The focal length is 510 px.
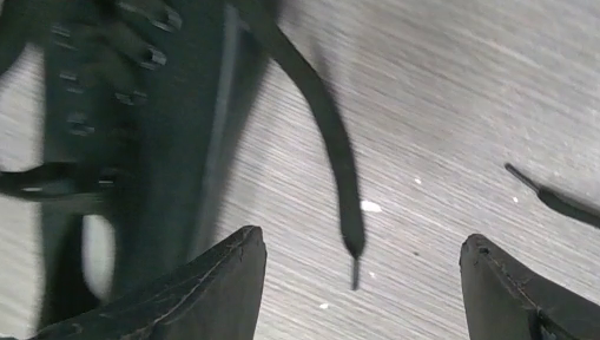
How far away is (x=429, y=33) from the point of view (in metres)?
0.208

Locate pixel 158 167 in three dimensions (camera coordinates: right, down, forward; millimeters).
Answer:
(-56, -1, 217)

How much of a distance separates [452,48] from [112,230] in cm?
15.7

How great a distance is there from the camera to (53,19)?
20.5 cm

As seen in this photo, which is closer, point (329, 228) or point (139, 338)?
point (139, 338)

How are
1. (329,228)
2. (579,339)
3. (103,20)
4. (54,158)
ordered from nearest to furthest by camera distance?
(579,339) < (103,20) < (54,158) < (329,228)

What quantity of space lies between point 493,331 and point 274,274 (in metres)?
0.177

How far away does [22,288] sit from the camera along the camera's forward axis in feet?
1.052

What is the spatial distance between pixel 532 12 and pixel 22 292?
31.5 cm

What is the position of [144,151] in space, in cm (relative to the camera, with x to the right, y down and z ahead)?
(-6.1, -0.7, 21.3)

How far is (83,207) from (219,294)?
11.6 cm

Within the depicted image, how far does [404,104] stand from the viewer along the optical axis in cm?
22.1

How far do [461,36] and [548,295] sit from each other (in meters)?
0.142

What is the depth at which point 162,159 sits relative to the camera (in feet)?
0.709

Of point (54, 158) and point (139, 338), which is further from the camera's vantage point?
point (54, 158)

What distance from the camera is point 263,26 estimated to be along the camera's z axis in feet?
0.691

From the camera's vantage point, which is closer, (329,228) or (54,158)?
(54,158)

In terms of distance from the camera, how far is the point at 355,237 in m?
0.249

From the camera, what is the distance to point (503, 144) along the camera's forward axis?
21.4 centimetres

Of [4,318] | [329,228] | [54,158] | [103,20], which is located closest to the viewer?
[103,20]

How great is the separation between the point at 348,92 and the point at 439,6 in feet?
0.173

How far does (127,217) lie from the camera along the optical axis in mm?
217

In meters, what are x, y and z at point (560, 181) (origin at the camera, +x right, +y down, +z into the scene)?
(0.115, 0.005, 0.212)
